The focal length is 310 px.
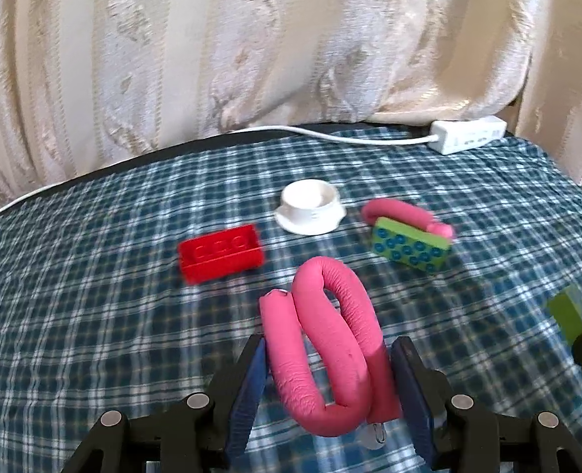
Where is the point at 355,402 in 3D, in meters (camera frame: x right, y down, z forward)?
(0.021, 0.058, 0.095)

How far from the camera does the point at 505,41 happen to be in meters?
0.281

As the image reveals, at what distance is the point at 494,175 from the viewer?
35.3cm

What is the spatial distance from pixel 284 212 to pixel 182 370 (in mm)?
169

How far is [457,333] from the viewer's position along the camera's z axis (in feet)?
0.607

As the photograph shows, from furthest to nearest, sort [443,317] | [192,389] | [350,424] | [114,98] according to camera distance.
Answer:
[114,98]
[443,317]
[192,389]
[350,424]

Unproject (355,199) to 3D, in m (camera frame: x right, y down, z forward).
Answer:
(0.066, -0.039, 0.310)

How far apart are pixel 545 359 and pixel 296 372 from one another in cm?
19.8

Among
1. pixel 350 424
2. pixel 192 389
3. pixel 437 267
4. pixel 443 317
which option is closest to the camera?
pixel 350 424

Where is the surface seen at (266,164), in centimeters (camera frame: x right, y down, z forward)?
(-3.2, -9.1, 37.8)

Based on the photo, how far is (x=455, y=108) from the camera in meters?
0.367

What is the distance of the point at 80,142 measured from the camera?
384 millimetres

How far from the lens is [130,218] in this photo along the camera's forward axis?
0.313 meters

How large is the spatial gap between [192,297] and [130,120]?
0.328m

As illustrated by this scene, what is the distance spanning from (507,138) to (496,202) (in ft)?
0.752

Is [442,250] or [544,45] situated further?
[544,45]

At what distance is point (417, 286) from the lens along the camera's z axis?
219 millimetres

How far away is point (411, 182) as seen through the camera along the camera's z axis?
334 millimetres

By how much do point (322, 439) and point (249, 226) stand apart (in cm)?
16.9

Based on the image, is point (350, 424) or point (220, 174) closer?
point (350, 424)

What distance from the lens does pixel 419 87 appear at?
1.373ft

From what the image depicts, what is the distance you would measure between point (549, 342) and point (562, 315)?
0.091 metres

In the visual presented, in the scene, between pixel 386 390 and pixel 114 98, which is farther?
pixel 114 98
